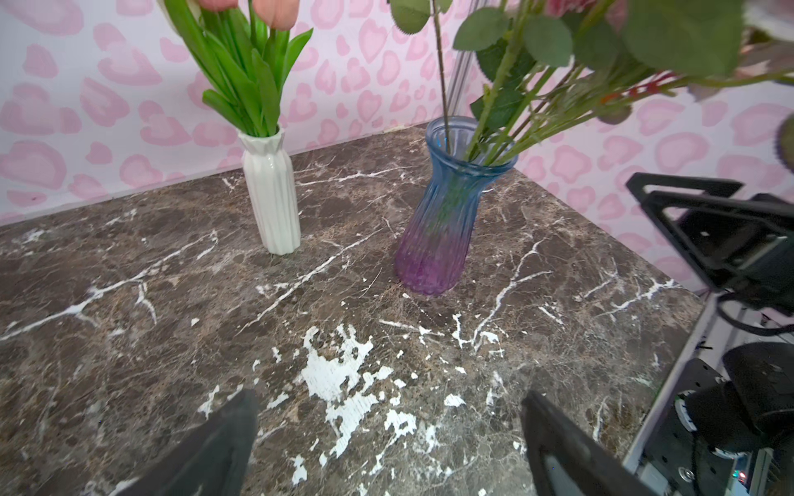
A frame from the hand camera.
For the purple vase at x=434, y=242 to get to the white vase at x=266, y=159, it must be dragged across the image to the left.
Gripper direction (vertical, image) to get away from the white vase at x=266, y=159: down.
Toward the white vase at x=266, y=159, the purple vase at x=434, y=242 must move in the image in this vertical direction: up.
